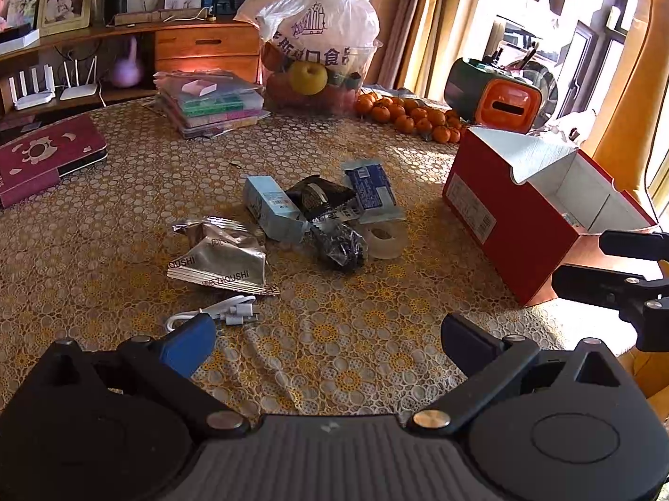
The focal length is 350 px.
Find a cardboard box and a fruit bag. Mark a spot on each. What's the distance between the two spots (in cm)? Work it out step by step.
Cardboard box: pixel (278, 217), depth ≈ 33.4 cm
Fruit bag: pixel (317, 29), depth ≈ 47.8 cm
Difference in the image plane ≈ 29.8 cm
Depth difference = 47.8 - 33.4 = 14.4 cm
Straight-line distance = √(difference in the image plane² + depth difference²) = √(29.8² + 14.4²) = 33.1 cm
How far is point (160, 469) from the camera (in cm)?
4.2
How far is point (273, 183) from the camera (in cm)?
37.8
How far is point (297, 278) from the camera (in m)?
0.323
